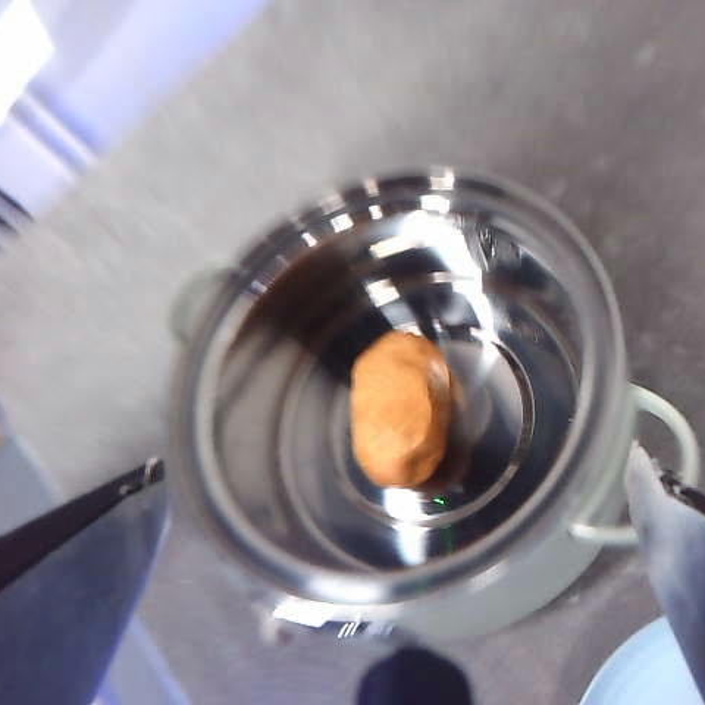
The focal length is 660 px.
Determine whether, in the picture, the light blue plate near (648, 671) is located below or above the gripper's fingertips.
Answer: Below.
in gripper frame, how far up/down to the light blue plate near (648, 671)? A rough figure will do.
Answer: Down: 0.21 m.
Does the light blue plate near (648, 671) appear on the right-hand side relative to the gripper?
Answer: Yes.
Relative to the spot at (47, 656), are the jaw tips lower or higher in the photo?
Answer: Higher.
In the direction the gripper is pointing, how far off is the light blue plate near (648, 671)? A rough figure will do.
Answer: 0.15 m.
